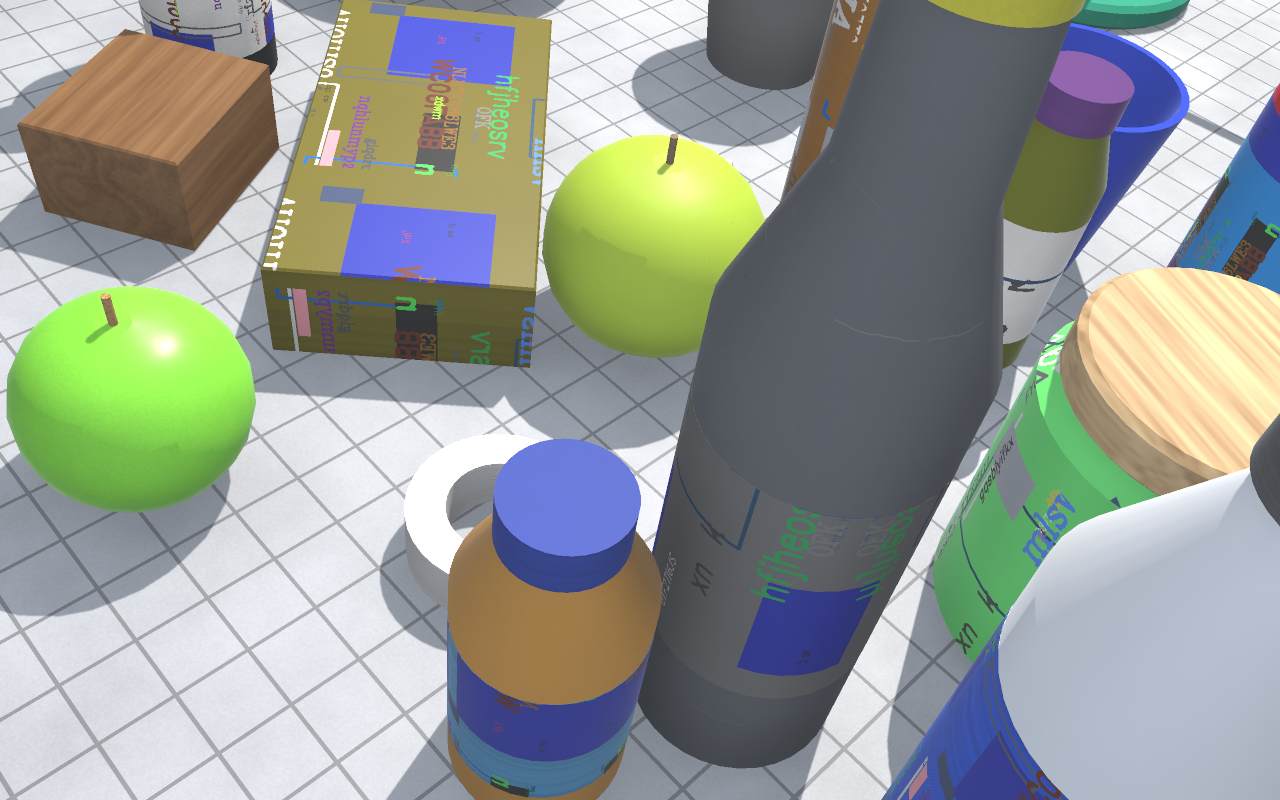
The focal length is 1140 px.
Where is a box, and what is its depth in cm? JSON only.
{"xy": [416, 190], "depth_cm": 40.1}
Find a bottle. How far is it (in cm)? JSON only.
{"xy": [549, 627], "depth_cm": 23.6}
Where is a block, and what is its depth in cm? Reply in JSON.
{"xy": [152, 138], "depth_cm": 39.9}
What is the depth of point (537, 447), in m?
0.240
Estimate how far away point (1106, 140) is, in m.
0.368
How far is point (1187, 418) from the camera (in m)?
0.265
